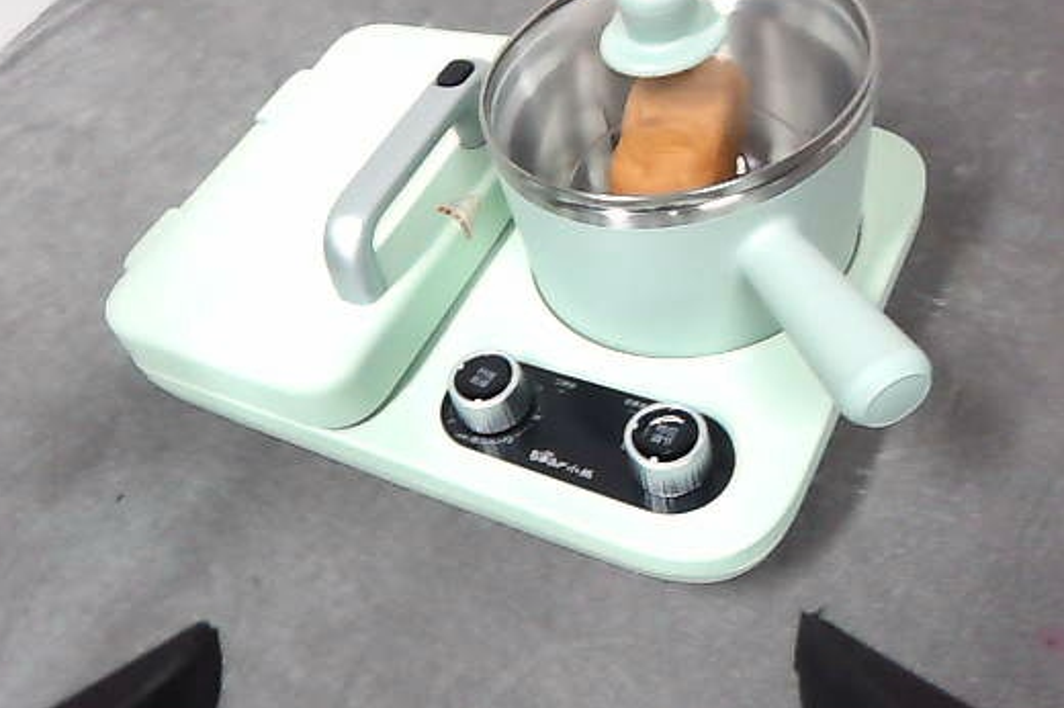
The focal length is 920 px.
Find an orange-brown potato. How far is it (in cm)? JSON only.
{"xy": [684, 119], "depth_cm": 36.9}
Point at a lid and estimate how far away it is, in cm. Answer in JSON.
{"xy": [758, 11], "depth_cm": 39.4}
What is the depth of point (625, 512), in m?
0.37
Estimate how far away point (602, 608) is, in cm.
40.6
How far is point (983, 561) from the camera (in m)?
0.38
